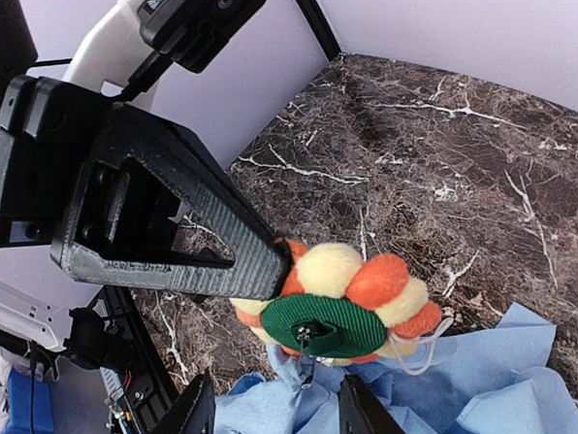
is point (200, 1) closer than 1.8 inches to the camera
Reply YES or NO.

NO

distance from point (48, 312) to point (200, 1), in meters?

0.459

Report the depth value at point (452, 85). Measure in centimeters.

50.0

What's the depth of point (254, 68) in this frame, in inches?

24.8

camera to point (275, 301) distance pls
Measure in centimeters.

10.0

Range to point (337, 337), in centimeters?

10.2

